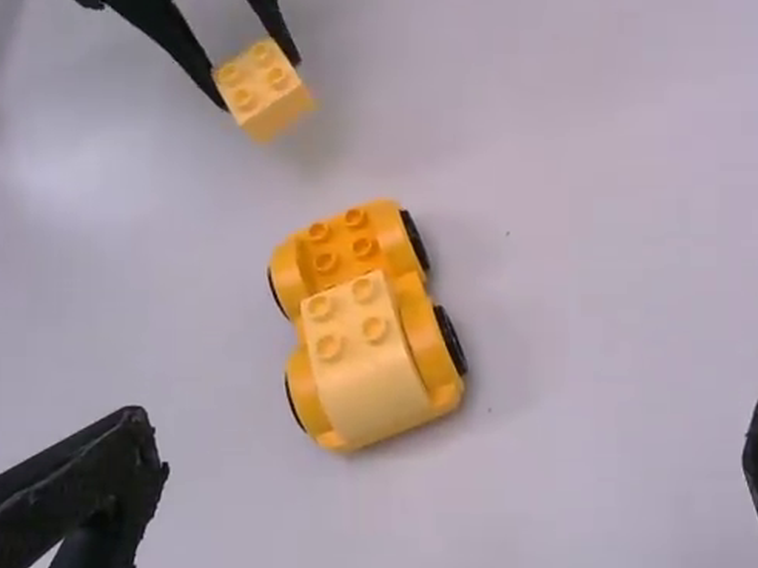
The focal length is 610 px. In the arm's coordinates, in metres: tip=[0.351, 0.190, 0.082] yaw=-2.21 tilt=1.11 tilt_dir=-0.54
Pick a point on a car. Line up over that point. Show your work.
Car: pixel (364, 330)
Where the gripper would land: (530, 552)
Offset right in the picture ≈ -0.045 m
Offset up in the picture ≈ 0.061 m
Picture right, in the arm's axes = (cos(yaw), sin(yaw)) = (cos(-2.21), sin(-2.21)) = (-0.597, -0.803)
Picture up, in the arm's axes = (-sin(yaw), cos(yaw)) = (0.803, -0.597)
Move = offset right × picture right + offset up × picture up = -0.045 × (-0.597, -0.803) + 0.061 × (0.803, -0.597) = (0.076, 0.000) m
Target = tip + move = (0.351, 0.190) + (0.076, 0.000) = (0.427, 0.190) m
Length of the move = √(0.076² + 0.000²) = 0.076 m
Lined up to begin with (within 0.02 m)? 0.076 ≥ 0.02, so no
